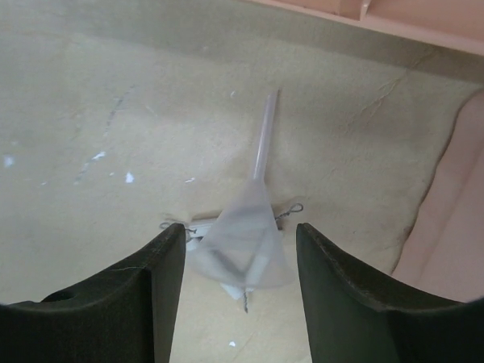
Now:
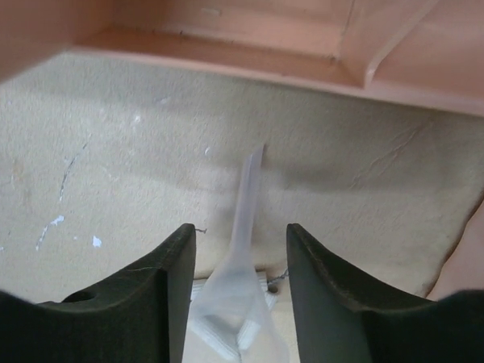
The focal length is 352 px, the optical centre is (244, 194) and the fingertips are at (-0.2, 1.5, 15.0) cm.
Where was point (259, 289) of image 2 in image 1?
[270, 224]
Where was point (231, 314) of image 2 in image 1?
[241, 249]
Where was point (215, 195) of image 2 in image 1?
[236, 135]
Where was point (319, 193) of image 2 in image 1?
[319, 136]
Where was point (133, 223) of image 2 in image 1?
[163, 160]
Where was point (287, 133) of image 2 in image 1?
[297, 80]
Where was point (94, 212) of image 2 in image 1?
[132, 149]
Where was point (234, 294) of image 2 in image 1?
[245, 228]
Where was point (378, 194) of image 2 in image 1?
[367, 138]
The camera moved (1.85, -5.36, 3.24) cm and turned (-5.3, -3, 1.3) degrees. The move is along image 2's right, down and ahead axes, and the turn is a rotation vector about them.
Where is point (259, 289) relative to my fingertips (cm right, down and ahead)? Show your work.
Same point in image 1: (270, 224)
Lens distortion: small
With the camera's turn undone = (270, 224) rotated by (5.3, 3, -1.3) degrees = (289, 191)
Disparity in y = 191 - 289 = -98 px
Pixels from centre = 191 - 194 = -3 px
Depth = (focal length · move down - pixels from centre · move ahead) / disparity = (352 · (-5.36) - (-3) · 3.24) / (-98) = (-1886.72 - (-9.72)) / (-98) = -1877 / (-98) = 19.2 cm
Right of the camera = (x - centre x) · depth / focal length = (259 - 244) · 19.2 / 352 = 0.8 cm
Down from the camera = (y - centre y) · depth / focal length = (289 - 194) · 19.2 / 352 = 5.2 cm
From the fingertips = (right, down, depth) - fingertips = (0.8, 5.2, 19.2) - (-0.2, 1.5, 15.0) = (1.0, 3.7, 4.2) cm
Between the fingers? no
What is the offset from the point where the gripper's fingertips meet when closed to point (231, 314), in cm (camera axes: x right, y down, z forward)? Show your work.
Same point in image 1: (241, 249)
Lens distortion: small
With the camera's turn undone = (241, 249) rotated by (5.3, 3, -1.3) degrees = (260, 216)
Disparity in y = 216 - 314 = -98 px
Pixels from centre = 216 - 194 = 22 px
Depth = (focal length · move down - pixels from centre · move ahead) / disparity = (352 · (-5.36) - 22 · 3.24) / (-98) = (-1886.72 - 71.28) / (-98) = -1958 / (-98) = 20.0 cm
Right of the camera = (x - centre x) · depth / focal length = (231 - 244) · 20.0 / 352 = -0.7 cm
Down from the camera = (y - centre y) · depth / focal length = (314 - 194) · 20.0 / 352 = 6.8 cm
From the fingertips = (right, down, depth) - fingertips = (-0.7, 6.8, 20.0) - (-0.2, 1.5, 15.0) = (-0.5, 5.3, 5.0) cm
Between the fingers? no
